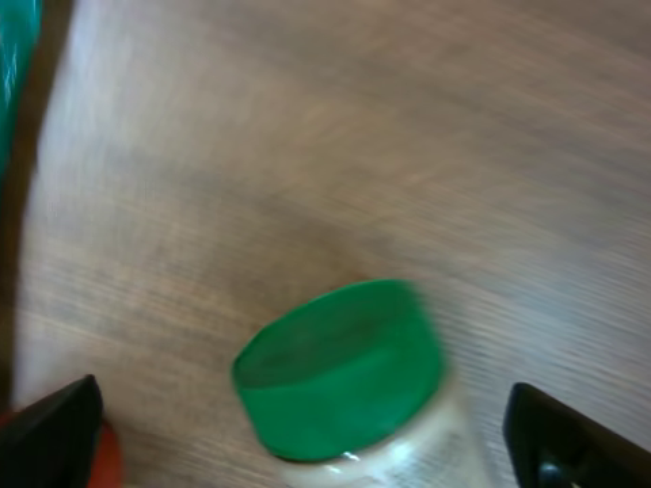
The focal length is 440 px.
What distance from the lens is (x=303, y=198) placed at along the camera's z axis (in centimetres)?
16.9

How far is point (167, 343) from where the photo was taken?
17.5cm

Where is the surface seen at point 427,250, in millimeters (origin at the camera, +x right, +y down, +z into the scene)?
(40, 2, 175)

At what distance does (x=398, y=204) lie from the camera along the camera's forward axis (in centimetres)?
17.2

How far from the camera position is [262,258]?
0.563 feet

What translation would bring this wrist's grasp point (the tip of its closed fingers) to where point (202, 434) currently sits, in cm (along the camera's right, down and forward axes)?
(-4.7, 4.6, 8.8)

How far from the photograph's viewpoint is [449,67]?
0.164 m

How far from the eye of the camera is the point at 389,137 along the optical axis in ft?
0.548

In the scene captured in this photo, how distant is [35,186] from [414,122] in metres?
0.146

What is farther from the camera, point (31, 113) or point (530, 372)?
point (530, 372)

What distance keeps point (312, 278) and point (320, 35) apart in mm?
91

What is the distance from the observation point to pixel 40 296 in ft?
0.554

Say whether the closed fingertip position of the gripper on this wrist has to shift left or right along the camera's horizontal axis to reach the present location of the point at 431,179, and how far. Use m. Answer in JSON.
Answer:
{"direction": "right", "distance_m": 0.046}

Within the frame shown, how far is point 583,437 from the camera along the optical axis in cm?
7.2

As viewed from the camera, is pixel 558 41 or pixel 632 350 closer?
pixel 558 41

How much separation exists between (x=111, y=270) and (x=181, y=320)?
0.110 ft

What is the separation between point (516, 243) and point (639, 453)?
0.118 metres

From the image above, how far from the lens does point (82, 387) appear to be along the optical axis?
3.35 inches

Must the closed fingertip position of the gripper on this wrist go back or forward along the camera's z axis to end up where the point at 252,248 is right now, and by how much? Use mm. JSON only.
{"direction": "forward", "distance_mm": 76}

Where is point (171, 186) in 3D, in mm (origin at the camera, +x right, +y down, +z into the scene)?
(-59, -22, 165)

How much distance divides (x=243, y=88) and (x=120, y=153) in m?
0.053

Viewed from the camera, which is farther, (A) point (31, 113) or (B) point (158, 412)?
(B) point (158, 412)

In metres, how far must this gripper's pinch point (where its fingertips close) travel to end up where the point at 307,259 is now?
0.083

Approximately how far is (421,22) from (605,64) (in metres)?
0.071

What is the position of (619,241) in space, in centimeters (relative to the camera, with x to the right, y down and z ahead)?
(11.7, -0.1, 18.0)
